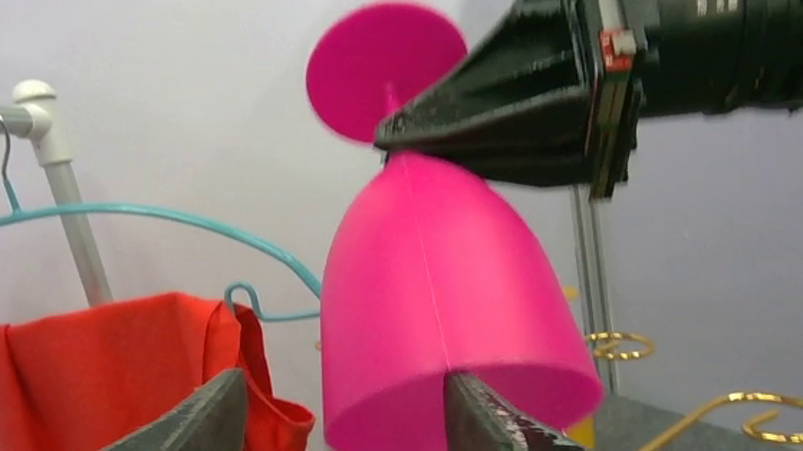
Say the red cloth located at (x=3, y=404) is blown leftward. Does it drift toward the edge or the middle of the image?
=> The edge.
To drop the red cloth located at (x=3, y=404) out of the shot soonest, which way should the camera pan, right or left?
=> Right.
